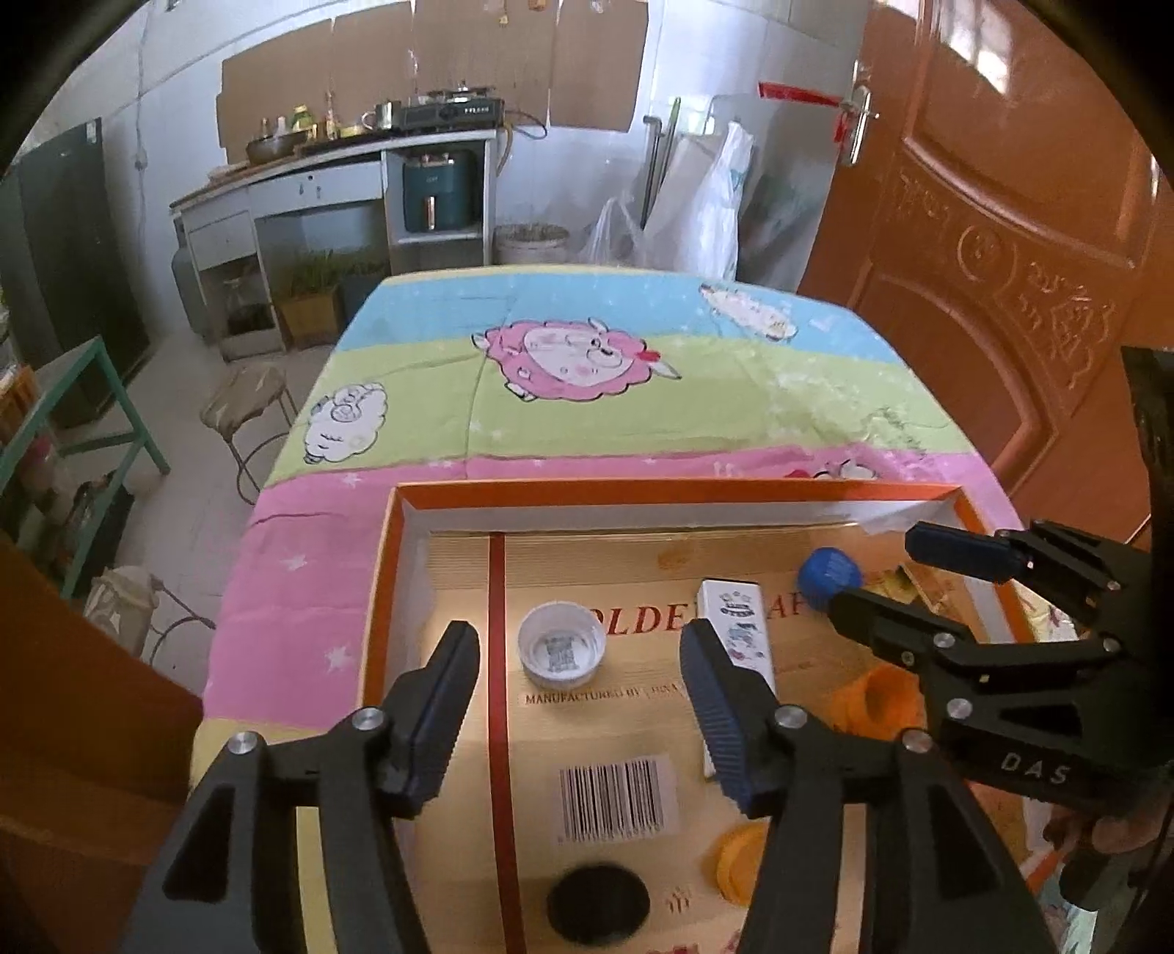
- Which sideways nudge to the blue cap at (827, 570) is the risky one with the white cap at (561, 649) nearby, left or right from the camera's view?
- left
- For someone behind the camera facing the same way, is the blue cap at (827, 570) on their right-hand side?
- yes
